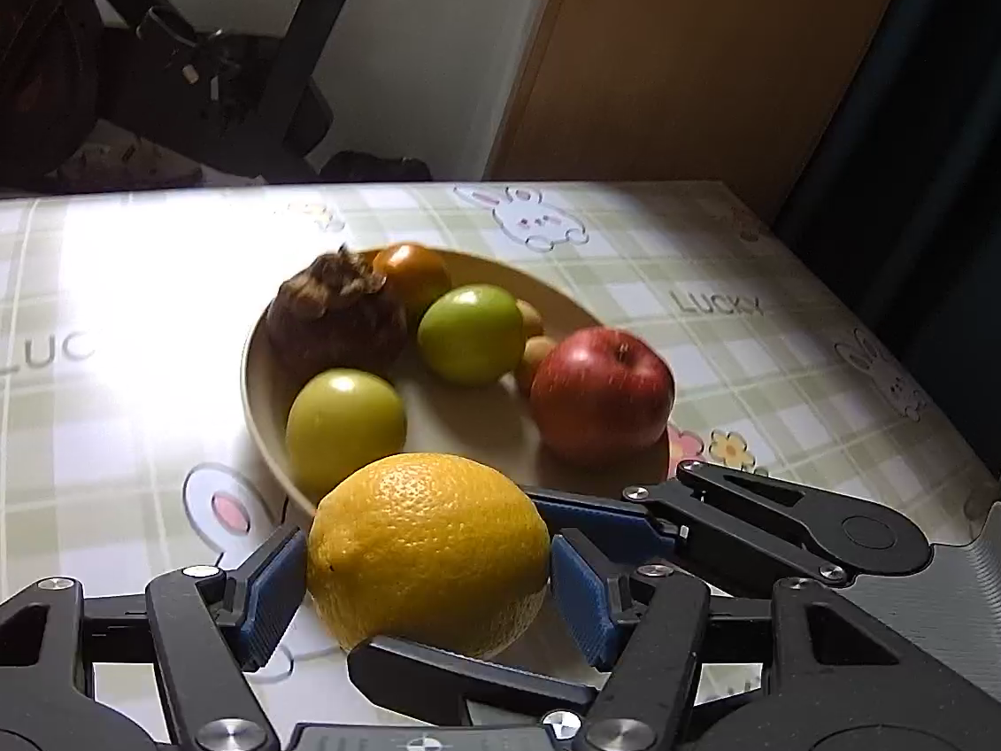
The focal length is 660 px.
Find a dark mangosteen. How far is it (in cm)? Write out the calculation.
Position in the image: (338, 313)
Opposite edges: (263, 319), (403, 307)
Size in pixels = √((403 − 263)² + (319 − 307)²) = 141 px
Real size ≈ 6.0 cm
Distance = focal length × real size / size in pixels = 660 × 6.0 / 141 = 28.1 cm
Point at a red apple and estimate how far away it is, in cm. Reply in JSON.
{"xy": [602, 394], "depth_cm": 26.1}
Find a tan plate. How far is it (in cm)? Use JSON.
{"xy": [254, 371], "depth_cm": 27.0}
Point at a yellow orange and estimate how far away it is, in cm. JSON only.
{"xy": [429, 549], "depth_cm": 13.2}
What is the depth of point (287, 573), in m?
0.126
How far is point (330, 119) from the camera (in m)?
1.003
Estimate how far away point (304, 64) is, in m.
0.886
